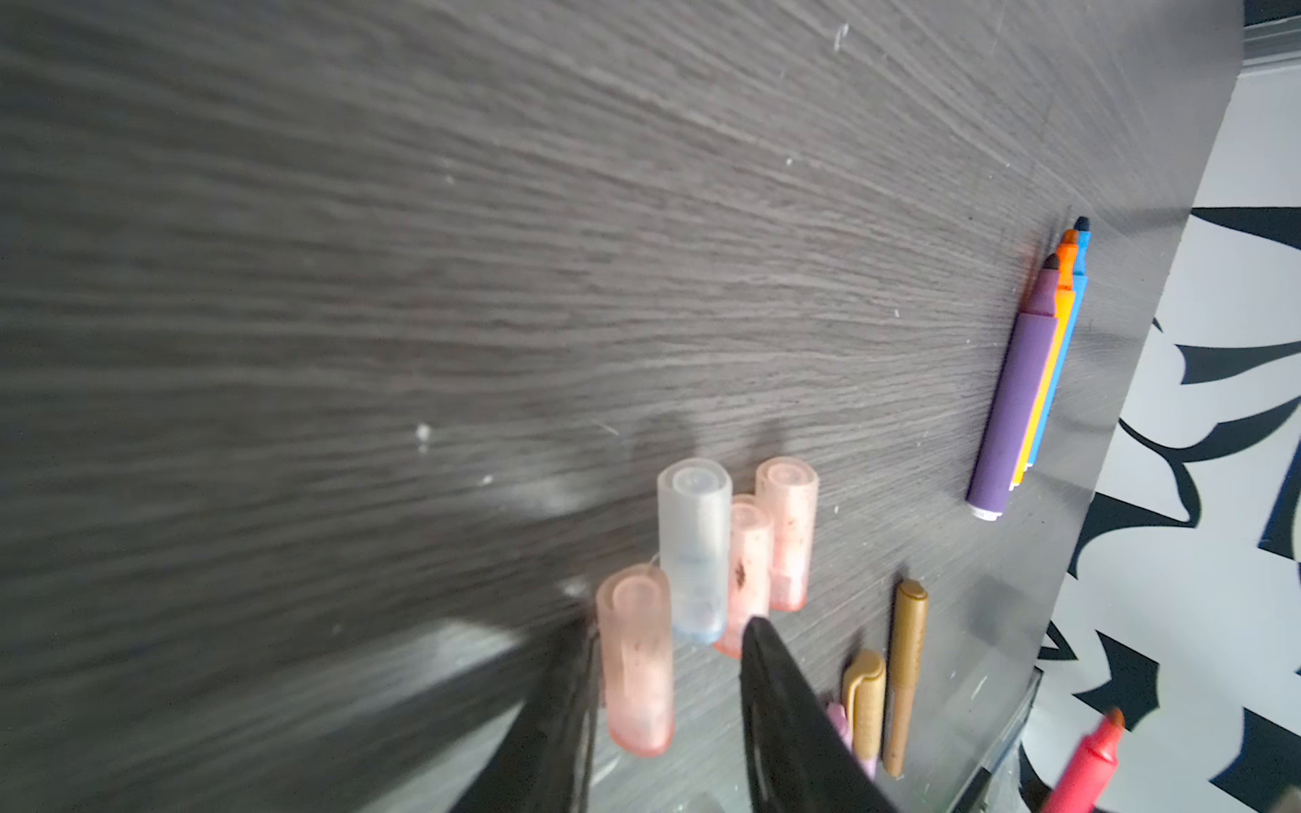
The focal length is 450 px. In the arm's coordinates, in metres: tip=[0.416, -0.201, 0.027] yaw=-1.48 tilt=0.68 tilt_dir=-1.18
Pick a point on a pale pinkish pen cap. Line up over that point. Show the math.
Pale pinkish pen cap: pixel (634, 611)
Where the gripper would land: (664, 650)
Error right in the picture ≈ -0.005 m
Error up in the picture ≈ 0.011 m
Picture right, in the arm's axes = (cos(yaw), sin(yaw)) = (cos(-1.48), sin(-1.48)) = (0.091, -0.996)
Picture up, in the arm's axes = (-sin(yaw), cos(yaw)) = (0.996, 0.091)
Move = error right × picture right + error up × picture up = -0.005 × (0.091, -0.996) + 0.011 × (0.996, 0.091) = (0.011, 0.006) m
Target = tip + move = (0.416, -0.201) + (0.011, 0.006) = (0.427, -0.195) m
Length of the move = √(0.011² + 0.006²) = 0.013 m
Lined up already (within 0.02 m)? 0.013 < 0.02, so yes
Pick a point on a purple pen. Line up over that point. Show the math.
Purple pen: pixel (1037, 323)
Where the gripper would land: (664, 650)
Error right in the picture ≈ 0.216 m
Error up in the picture ≈ 0.044 m
Picture right, in the arm's axes = (cos(yaw), sin(yaw)) = (cos(-1.48), sin(-1.48)) = (0.091, -0.996)
Picture up, in the arm's axes = (-sin(yaw), cos(yaw)) = (0.996, 0.091)
Move = error right × picture right + error up × picture up = 0.216 × (0.091, -0.996) + 0.044 × (0.996, 0.091) = (0.063, -0.211) m
Target = tip + move = (0.416, -0.201) + (0.063, -0.211) = (0.479, -0.412) m
Length of the move = √(0.063² + (-0.211)²) = 0.220 m
Lined up already (within 0.02 m)? 0.220 ≥ 0.02, so no
